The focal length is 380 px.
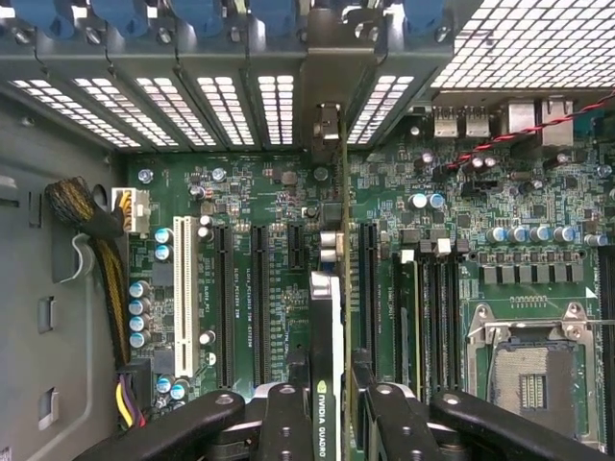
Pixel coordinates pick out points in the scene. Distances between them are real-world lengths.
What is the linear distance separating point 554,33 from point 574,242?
13.4cm

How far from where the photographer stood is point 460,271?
0.723 ft

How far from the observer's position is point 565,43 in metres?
0.15

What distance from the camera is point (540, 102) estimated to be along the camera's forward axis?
0.20m

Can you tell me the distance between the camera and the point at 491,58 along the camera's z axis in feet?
0.52

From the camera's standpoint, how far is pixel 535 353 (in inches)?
8.60

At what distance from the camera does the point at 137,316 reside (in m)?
0.21

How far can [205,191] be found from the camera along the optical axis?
0.709ft

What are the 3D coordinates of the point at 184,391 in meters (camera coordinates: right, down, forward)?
(-0.068, 0.087, 0.209)

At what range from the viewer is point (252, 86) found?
132 mm

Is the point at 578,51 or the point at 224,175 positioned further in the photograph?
the point at 224,175

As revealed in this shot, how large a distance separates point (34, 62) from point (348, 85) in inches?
3.86

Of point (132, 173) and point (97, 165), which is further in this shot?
point (132, 173)

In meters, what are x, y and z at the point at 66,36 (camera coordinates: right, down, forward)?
(-0.068, -0.056, 0.106)

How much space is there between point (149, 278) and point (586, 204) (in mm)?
261

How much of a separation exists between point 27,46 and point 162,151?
4.12 inches

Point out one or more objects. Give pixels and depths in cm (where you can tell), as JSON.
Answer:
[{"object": "gpu", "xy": [329, 306]}, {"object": "green motherboard", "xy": [278, 206], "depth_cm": 21.8}, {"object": "bare CPU socket", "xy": [529, 371], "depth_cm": 21.8}]

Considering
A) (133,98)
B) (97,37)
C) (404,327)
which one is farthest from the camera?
(404,327)
